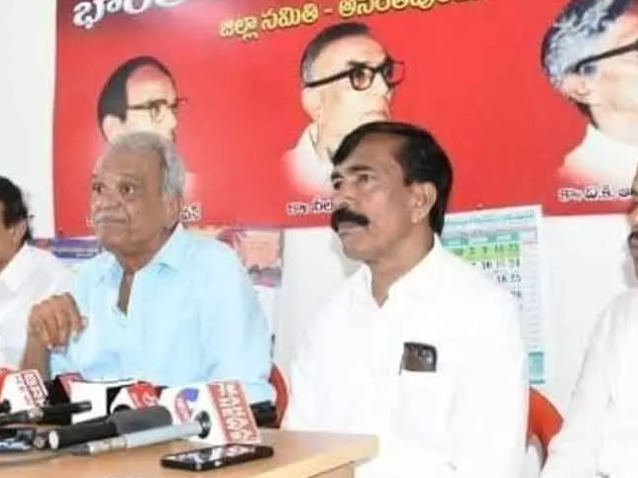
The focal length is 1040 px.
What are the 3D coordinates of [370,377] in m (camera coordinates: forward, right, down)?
(2.22, 0.11, 0.30)

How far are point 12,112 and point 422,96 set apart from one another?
5.45ft

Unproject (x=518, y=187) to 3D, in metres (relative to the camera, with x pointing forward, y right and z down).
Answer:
(2.78, 0.53, -0.14)

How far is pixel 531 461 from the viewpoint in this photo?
2.81 meters

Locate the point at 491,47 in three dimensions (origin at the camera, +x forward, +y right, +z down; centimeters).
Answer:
(281, 46, -51)

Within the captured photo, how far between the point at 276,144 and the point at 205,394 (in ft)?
5.15

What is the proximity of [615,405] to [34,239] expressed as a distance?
2355 millimetres

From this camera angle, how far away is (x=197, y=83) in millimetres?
3339

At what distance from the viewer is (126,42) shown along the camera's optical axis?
11.4ft

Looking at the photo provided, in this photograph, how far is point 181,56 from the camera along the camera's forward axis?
3377 millimetres

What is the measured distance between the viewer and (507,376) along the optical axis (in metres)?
2.06

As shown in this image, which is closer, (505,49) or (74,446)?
(74,446)

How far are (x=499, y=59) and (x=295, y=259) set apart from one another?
858 millimetres

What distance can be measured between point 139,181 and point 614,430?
1307mm

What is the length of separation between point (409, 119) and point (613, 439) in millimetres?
1273

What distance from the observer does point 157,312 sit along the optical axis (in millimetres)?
2585

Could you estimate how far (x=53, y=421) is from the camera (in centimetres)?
187

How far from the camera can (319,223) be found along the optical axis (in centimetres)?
311

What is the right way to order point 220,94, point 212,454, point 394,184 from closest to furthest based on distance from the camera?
point 212,454, point 394,184, point 220,94

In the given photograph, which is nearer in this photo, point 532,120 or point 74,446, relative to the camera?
point 74,446

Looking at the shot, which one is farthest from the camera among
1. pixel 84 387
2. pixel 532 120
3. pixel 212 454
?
pixel 532 120

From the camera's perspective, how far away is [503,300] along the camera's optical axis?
215cm

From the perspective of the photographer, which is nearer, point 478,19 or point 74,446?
point 74,446
